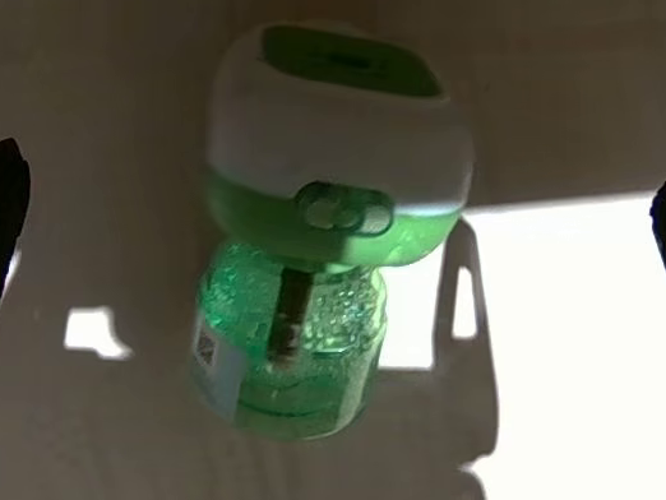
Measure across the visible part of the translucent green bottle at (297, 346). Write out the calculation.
Physical size: about 4.1 cm
Opposite edges: (196, 327), (376, 362)
Size in pixels = sqrt((376 - 196)^2 + (362 - 327)^2) = 183 px
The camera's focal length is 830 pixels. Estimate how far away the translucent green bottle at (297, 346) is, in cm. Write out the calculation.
Depth = focal length * physical size / size in pixels = 830 * 4.1 / 183 = 18.6 cm
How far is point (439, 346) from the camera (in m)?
0.234
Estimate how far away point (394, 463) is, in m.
0.232
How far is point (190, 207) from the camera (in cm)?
22.8
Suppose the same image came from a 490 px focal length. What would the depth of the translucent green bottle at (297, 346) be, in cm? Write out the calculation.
Depth = focal length * physical size / size in pixels = 490 * 4.1 / 183 = 11.0 cm
